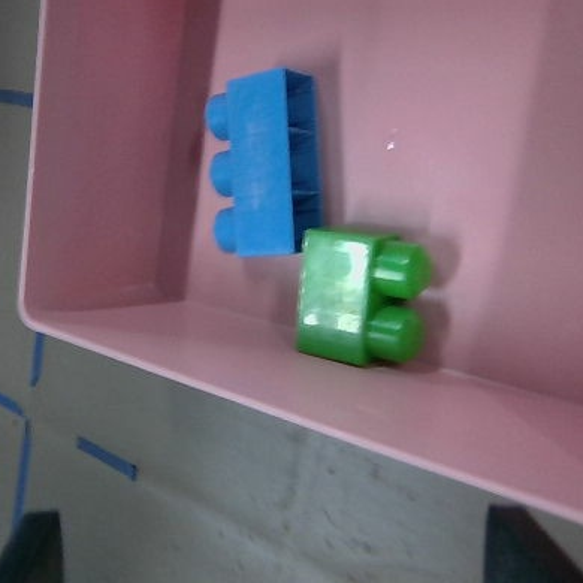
Relative to the jaws, the side-to-side position of the green block @ [359, 275] is 5.5 cm right.
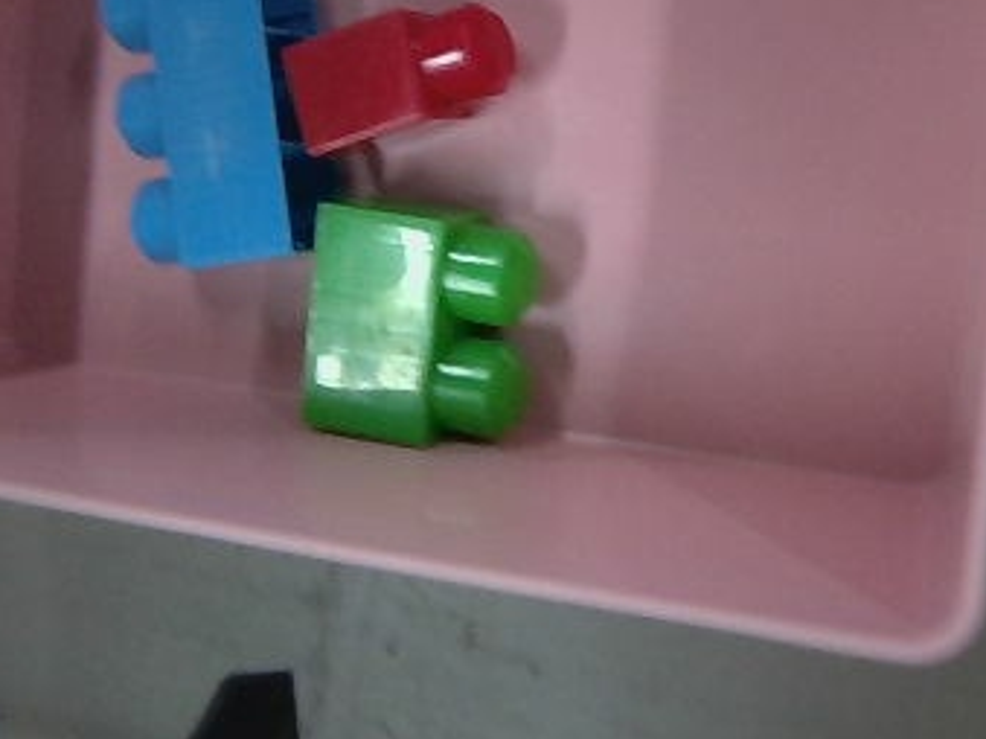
Relative to the jaws, the side-to-side position of the green block is 6.2 cm left.
